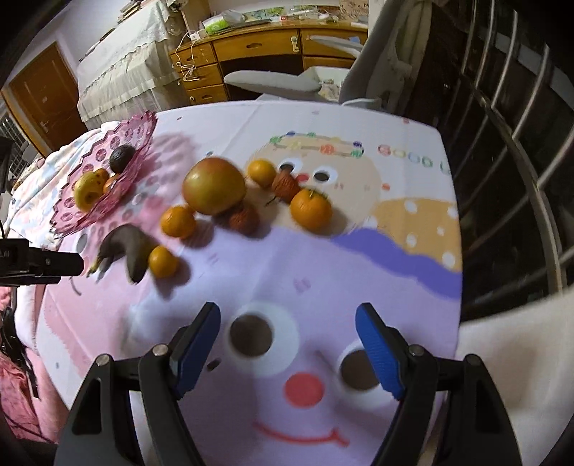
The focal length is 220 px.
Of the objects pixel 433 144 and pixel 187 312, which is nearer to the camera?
pixel 187 312

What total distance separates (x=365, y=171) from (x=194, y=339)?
0.24m

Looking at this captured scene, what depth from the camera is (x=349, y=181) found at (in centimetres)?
23.7

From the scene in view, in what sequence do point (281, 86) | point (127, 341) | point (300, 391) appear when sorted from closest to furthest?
point (300, 391), point (127, 341), point (281, 86)

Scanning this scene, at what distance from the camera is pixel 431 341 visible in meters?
0.15

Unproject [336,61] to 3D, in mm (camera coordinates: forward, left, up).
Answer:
(735, -227, 866)

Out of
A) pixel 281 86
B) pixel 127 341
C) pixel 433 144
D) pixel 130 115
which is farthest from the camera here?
pixel 130 115

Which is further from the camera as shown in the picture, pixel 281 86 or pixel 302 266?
pixel 281 86

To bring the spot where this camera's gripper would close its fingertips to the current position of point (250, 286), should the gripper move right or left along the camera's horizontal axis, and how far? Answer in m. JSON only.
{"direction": "left", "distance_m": 0.036}

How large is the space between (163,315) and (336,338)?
171mm

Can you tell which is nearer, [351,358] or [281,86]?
[351,358]

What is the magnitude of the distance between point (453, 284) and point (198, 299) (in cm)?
25.4

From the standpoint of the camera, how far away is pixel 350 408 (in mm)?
140

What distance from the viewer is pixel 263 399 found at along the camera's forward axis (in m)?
0.15

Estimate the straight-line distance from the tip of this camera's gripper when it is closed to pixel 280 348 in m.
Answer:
0.07

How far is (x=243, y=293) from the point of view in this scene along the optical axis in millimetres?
195

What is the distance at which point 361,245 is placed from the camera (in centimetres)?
20.2

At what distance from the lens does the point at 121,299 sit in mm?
206

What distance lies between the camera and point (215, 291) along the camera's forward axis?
199 millimetres

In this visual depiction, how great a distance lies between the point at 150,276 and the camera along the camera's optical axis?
0.703 feet

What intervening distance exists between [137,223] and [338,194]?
0.27 meters

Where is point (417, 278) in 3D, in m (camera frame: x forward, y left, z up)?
(0.181, -0.122, -0.030)

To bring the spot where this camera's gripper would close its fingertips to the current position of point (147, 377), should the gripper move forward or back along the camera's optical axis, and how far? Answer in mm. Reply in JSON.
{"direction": "back", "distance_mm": 75}

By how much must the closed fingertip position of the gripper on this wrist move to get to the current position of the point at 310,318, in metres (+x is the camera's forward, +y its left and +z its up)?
(0.050, -0.018, -0.024)

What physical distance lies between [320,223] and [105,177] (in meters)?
0.38

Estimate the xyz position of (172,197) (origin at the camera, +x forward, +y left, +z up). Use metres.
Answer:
(0.261, 0.156, 0.066)

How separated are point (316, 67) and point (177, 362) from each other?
3.139 feet
